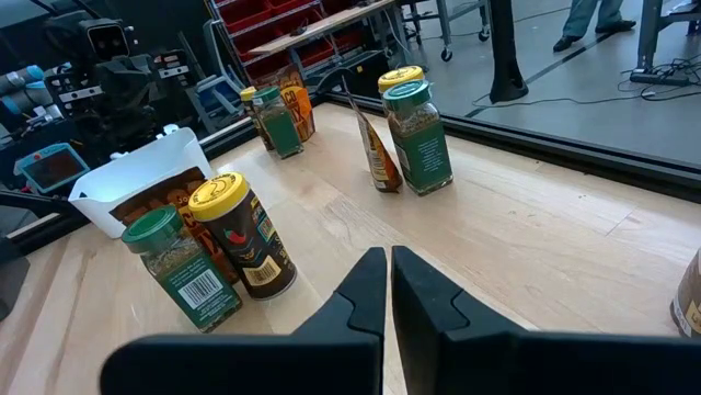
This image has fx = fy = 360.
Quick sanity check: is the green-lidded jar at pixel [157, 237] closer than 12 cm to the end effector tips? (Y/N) N
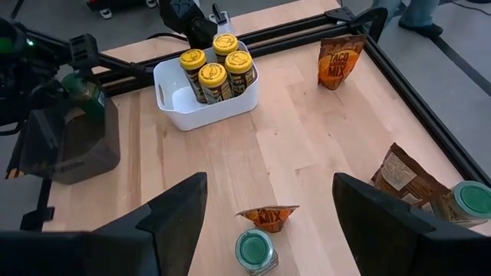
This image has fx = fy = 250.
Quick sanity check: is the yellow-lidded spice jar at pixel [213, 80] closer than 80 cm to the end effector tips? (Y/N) Y
